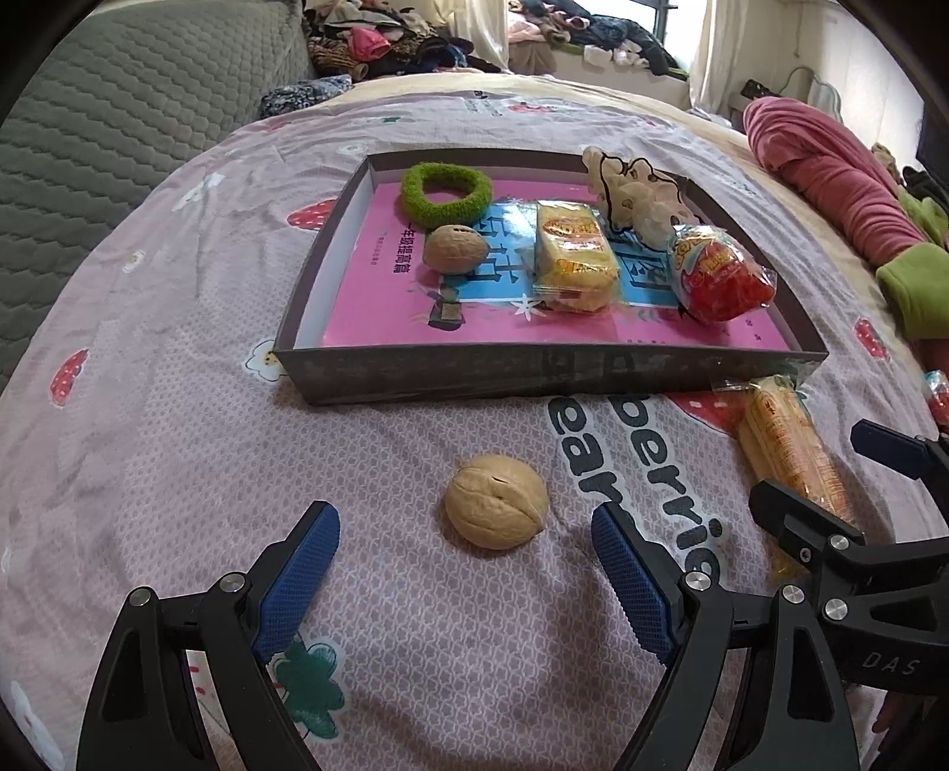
Operator: Tell me the distance from the viewpoint to the beige scrunchie @ x=636, y=189.
Robot: 19.2 cm.
Operator: Please identify which of the yellow snack pack @ x=575, y=255 and the dark shallow tray @ x=535, y=368 is nearest the camera.
Robot: The dark shallow tray.
Operator: Determine the physical width of the loose walnut @ x=497, y=509.
Robot: 3.4 cm.
Operator: Can you measure the red snack pack @ x=719, y=279 to the beige scrunchie @ x=636, y=189?
Robot: 8.8 cm.
Operator: Estimate how far the yellow snack pack @ x=575, y=255 lies from the dark shallow tray @ x=535, y=368 in the physical scene.
Robot: 7.2 cm.
